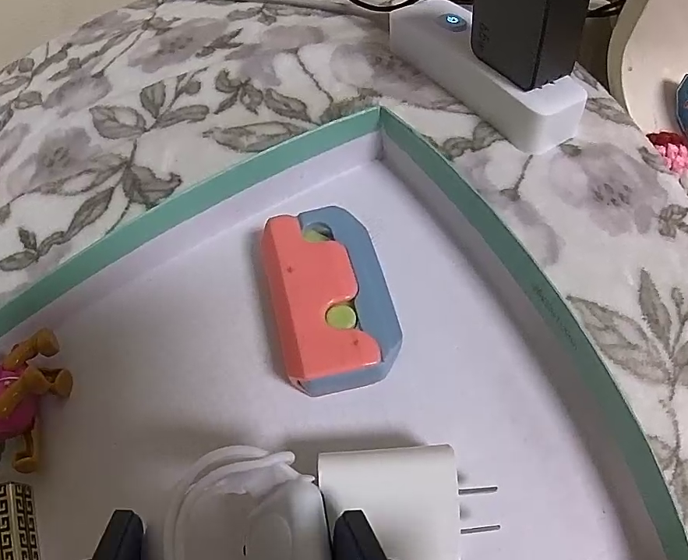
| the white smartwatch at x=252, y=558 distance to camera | 97 millimeters |
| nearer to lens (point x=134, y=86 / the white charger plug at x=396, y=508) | The white charger plug at x=396, y=508 |
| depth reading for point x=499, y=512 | 146 millimeters |
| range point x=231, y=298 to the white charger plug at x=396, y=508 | 108 millimeters |
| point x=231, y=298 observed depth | 193 millimeters |
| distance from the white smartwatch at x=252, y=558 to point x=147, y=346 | 113 millimeters |
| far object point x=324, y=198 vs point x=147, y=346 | Point x=324, y=198 |
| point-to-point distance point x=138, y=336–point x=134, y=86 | 194 millimeters |
